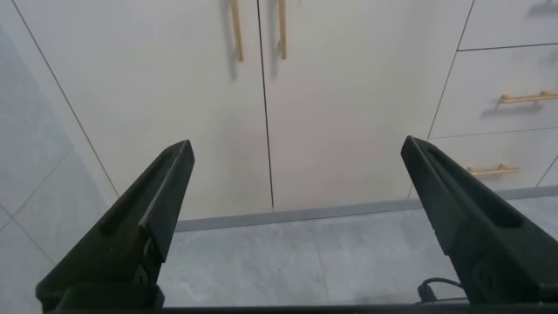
what is distance between the cupboard doors at column 261, row 96 and the point at column 241, row 112
Give it in cm. Answer: It comes to 6.0cm.
What distance is the point at column 316, row 103 from the camera at? Give it in cm. Answer: 64.3cm, roughly.
Depth to the cupboard doors at column 261, row 96, please. Give it in cm. Answer: About 61.7cm.
How far is the point at column 385, row 214 to the point at column 35, row 29? Give it in cm. Answer: My estimate is 101.2cm.
Is the point at column 385, row 214 more distant from the camera than 40cm? (yes/no) Answer: yes
